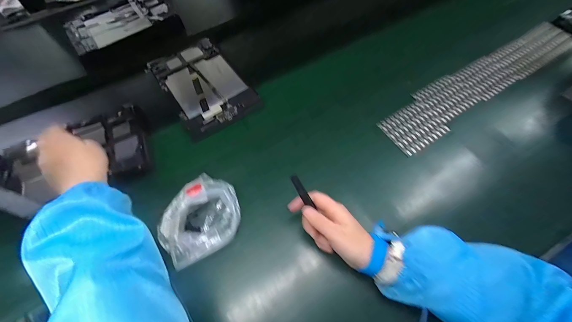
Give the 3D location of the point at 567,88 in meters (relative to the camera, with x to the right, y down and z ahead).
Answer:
(0.543, -0.139, 0.509)

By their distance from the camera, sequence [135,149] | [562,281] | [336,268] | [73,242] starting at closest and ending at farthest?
[73,242] → [562,281] → [336,268] → [135,149]

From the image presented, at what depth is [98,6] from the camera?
76.0 centimetres

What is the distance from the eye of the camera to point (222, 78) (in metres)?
0.538

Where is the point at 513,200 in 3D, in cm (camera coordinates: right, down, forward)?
(42.7, 7.4, 49.5)

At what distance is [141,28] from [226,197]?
0.490 metres

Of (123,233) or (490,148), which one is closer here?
(123,233)

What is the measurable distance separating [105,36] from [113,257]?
58.5 cm

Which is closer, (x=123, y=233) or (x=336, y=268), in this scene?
(x=123, y=233)

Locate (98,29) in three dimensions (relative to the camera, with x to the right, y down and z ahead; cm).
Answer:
(-44.7, -31.3, 63.0)

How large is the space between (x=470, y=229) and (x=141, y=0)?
0.952m

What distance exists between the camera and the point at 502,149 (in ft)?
1.724

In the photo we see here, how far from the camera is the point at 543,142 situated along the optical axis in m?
0.483

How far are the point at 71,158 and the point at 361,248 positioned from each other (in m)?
0.364

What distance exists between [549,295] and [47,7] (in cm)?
112.7

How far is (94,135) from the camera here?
0.470m

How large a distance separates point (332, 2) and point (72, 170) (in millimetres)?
1116

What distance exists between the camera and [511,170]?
1.614 feet

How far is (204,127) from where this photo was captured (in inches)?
20.07

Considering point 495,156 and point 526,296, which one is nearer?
point 526,296

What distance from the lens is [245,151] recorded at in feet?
1.791

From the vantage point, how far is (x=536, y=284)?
11.15 inches

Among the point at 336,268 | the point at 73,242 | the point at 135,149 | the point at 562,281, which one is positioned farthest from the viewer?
the point at 135,149
